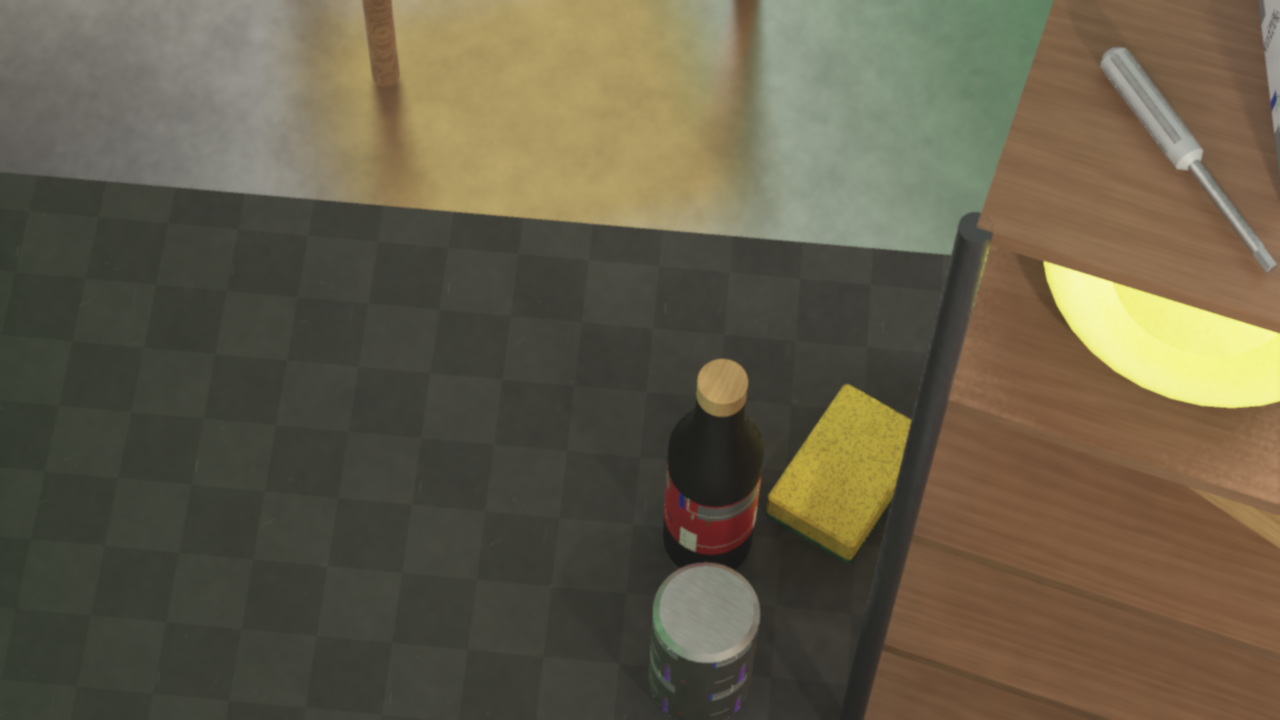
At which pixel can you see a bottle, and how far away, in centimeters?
(713, 473), 166.9 centimeters

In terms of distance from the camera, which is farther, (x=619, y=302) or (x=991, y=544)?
(x=619, y=302)

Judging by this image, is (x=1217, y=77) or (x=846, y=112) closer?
(x=1217, y=77)

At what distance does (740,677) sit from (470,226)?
41.2 centimetres

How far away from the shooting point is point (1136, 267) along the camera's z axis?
1.159 m

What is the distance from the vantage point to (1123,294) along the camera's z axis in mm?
1334

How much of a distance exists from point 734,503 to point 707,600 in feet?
0.233

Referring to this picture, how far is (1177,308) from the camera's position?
4.366 ft

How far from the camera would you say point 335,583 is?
1796 mm

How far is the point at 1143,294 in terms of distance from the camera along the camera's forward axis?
1334 mm

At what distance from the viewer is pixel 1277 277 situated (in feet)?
3.800

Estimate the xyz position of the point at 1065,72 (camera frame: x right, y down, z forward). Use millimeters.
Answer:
(189, -128, 1204)

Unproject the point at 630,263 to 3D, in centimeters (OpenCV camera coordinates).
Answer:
(-0.7, -6.8, 191.1)

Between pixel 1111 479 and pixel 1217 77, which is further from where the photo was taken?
pixel 1111 479

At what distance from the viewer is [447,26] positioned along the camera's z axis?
8.978 feet

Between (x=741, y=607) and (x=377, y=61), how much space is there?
1.141 meters

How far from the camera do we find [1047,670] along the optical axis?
1593mm

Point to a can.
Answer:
[703,642]

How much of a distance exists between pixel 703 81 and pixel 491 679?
1074mm
